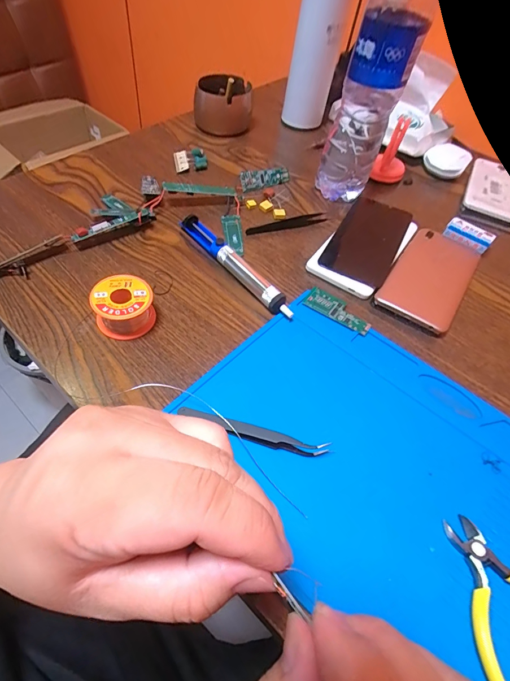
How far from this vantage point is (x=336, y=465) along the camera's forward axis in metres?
0.273

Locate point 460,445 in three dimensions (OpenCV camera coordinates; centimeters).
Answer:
(16.1, 8.8, 29.1)

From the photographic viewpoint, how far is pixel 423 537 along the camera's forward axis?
245mm

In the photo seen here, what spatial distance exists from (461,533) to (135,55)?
6.147 ft

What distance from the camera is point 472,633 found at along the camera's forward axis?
20.7 centimetres

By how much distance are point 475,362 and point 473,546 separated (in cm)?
17.4

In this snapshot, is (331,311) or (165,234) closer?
(331,311)

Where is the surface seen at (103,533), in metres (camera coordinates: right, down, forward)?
(-0.046, 0.059, 0.094)

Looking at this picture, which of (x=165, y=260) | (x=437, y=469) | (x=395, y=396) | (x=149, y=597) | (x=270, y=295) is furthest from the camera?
(x=165, y=260)

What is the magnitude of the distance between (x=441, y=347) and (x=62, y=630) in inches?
16.19

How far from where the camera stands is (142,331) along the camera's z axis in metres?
0.321

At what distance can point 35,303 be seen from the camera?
0.330m

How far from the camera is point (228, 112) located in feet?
1.880

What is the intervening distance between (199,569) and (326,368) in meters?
0.239

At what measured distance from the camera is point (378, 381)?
0.324 metres

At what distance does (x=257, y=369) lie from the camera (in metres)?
0.320

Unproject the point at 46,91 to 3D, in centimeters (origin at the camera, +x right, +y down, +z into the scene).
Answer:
(-68.1, -77.5, 117.5)

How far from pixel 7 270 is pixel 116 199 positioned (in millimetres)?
162

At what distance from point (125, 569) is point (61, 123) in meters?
1.254

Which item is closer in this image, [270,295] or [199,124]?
[270,295]

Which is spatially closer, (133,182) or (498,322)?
(498,322)

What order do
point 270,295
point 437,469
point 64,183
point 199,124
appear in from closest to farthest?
point 437,469
point 270,295
point 64,183
point 199,124

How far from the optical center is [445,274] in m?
0.424
